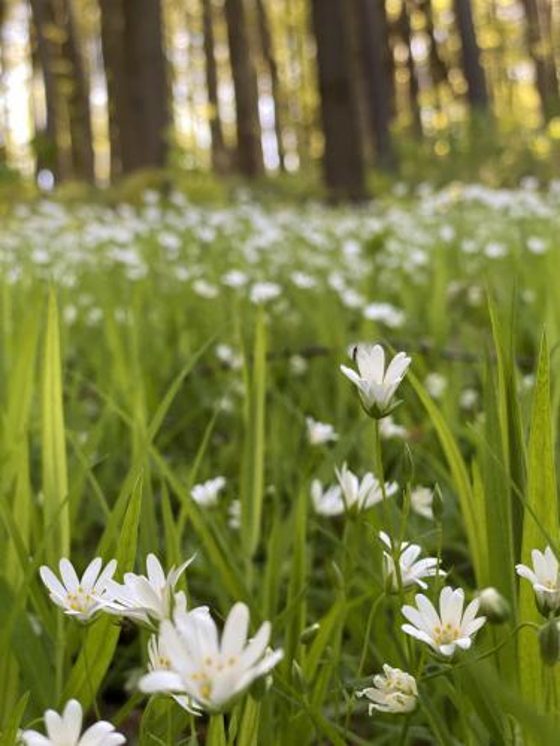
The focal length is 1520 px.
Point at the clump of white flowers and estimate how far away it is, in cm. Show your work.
Pixel: (211, 658)
Endpoints: (141, 679), (281, 651)
Apparent span = √((281 − 141)² + (679 − 651)²) = 143 px
Physical span ≈ 2.9 cm
Depth = focal length × physical span ÷ apparent span = 1520 × 2.9 ÷ 143 = 30.8 cm
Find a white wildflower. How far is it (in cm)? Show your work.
Pixel: (444, 621)
Endpoints: (403, 624), (484, 621)
Apparent span = √((484 − 403)² + (624 − 621)²) = 81 px
Physical span ≈ 2.0 cm
Depth = focal length × physical span ÷ apparent span = 1520 × 2.0 ÷ 81 = 37.5 cm
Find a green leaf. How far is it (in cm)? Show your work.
Pixel: (54, 443)
Endpoints: (51, 291), (57, 560)
Apparent span = √((57 − 51)² + (560 − 291)²) = 269 px
Physical span ≈ 9.5 cm
Depth = focal length × physical span ÷ apparent span = 1520 × 9.5 ÷ 269 = 53.7 cm
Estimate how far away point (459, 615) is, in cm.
38.7
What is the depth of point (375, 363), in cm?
41.6
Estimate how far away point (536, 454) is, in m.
0.43
